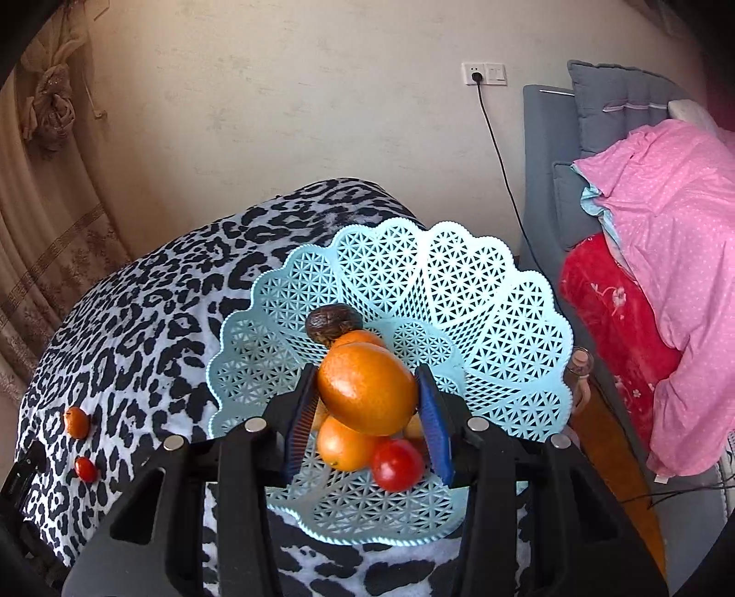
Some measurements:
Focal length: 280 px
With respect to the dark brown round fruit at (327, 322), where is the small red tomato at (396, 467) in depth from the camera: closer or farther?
Closer
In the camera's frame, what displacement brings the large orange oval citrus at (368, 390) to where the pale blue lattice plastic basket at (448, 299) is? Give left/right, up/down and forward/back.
Right by 2.5 inches; up by 1.4 inches; forward by 4.3 inches
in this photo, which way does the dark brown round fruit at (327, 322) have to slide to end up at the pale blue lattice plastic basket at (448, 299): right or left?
Right
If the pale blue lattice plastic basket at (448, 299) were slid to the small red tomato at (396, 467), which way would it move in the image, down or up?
Down
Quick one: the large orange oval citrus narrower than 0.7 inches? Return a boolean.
False
